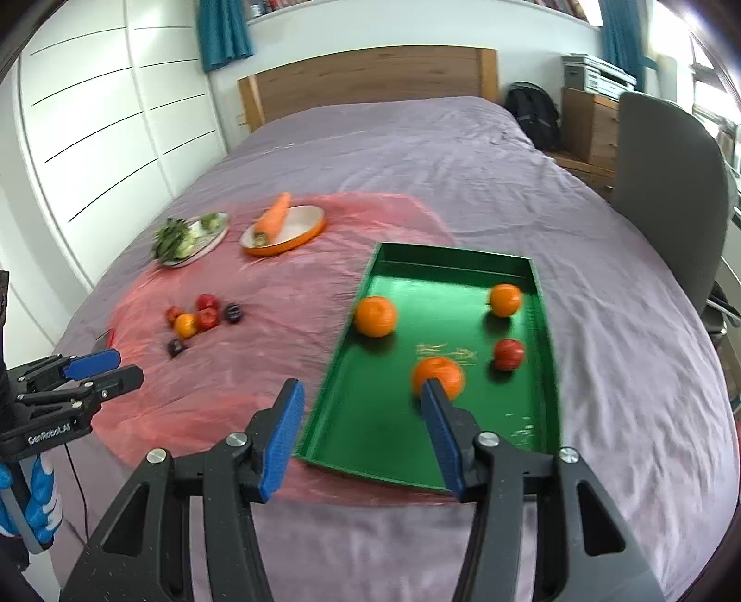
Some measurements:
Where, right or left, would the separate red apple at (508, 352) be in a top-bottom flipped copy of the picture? right
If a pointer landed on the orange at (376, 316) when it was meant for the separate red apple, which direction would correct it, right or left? right
